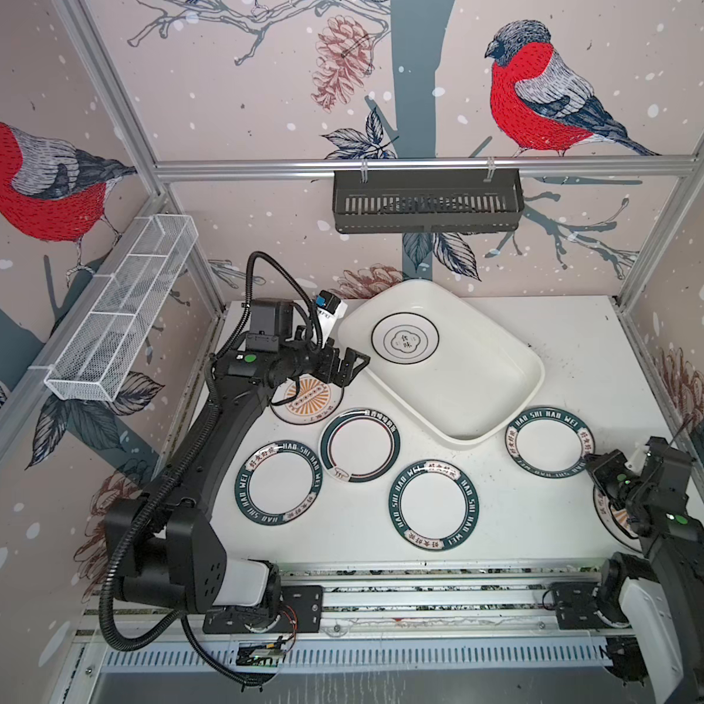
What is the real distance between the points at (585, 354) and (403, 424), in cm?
52.1
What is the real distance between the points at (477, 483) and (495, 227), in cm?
54.6
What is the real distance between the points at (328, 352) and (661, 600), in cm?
61.2
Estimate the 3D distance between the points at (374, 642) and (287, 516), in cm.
27.1
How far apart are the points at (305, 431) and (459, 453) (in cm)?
34.9
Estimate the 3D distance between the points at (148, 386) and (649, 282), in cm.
129.9
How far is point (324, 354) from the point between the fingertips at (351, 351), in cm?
10.4
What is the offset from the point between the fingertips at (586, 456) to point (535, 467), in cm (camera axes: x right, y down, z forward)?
-10.3, 2.4, 0.6
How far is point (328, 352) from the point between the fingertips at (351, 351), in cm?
10.8
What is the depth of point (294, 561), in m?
0.806
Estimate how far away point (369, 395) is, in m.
1.032
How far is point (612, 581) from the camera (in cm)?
67.3
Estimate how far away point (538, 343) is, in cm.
114.4
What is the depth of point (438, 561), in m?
0.813
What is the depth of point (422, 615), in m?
0.745
